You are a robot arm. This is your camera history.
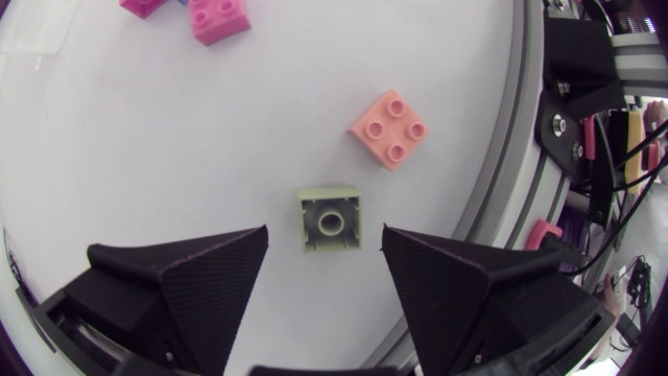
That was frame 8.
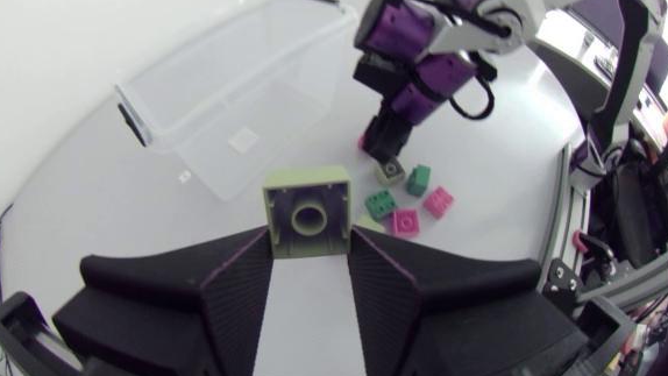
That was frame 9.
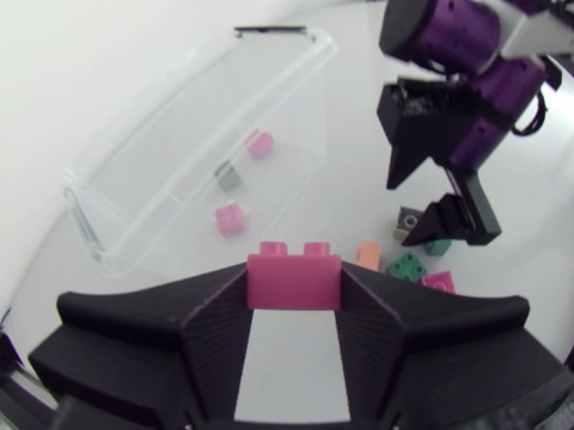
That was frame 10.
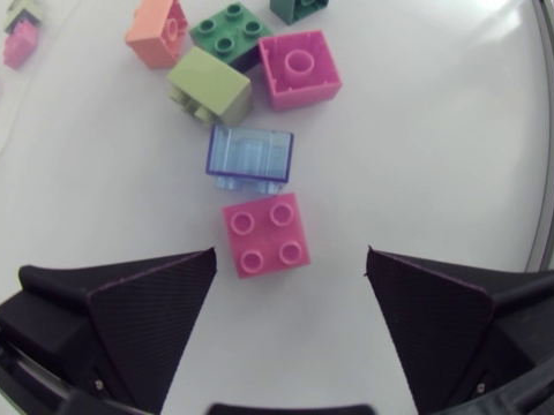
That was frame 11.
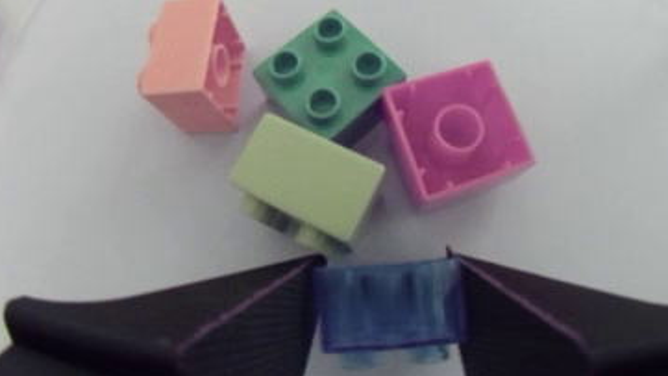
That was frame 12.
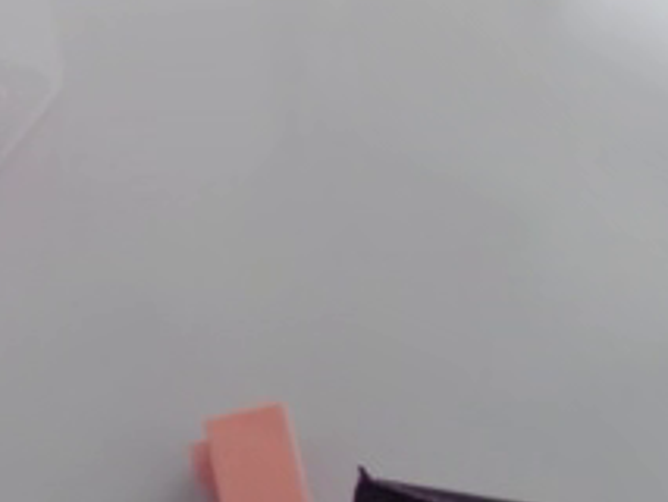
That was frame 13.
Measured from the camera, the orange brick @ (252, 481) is 15 cm away.
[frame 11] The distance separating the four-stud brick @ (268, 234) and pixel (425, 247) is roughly 9 cm.
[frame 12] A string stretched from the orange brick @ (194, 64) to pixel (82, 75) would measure 8 cm.
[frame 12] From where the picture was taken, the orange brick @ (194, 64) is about 10 cm away.
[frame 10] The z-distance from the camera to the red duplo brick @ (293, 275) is 9 cm.
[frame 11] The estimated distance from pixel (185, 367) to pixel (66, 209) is 12 cm.
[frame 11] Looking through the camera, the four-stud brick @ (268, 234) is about 11 cm away.
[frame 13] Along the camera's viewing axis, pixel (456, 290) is 21 cm out.
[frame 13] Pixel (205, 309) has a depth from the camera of 20 cm.
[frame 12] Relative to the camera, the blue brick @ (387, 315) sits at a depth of 8 cm.
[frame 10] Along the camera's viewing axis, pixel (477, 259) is 24 cm out.
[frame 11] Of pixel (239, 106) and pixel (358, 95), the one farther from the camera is pixel (358, 95).
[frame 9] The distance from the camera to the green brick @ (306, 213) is 10 cm.
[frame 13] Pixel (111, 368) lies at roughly 19 cm from the camera.
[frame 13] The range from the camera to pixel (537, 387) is 19 cm.
